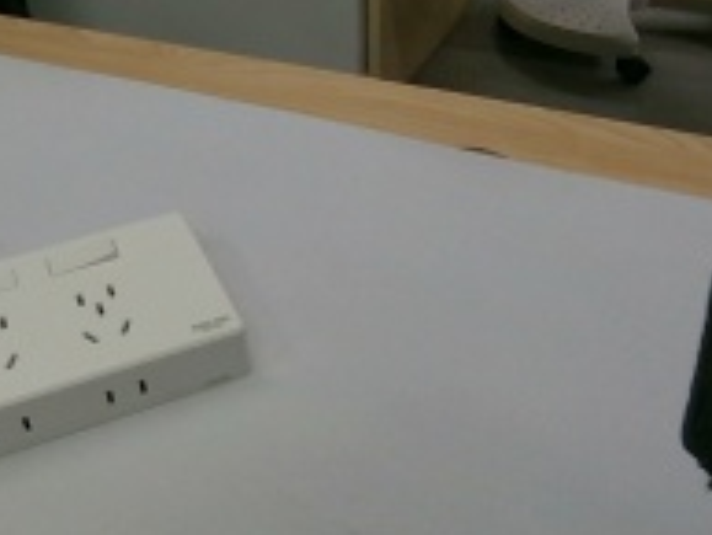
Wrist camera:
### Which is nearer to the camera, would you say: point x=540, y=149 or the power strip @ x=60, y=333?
the power strip @ x=60, y=333

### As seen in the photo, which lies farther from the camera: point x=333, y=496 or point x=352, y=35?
point x=352, y=35

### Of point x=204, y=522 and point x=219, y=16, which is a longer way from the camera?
point x=219, y=16

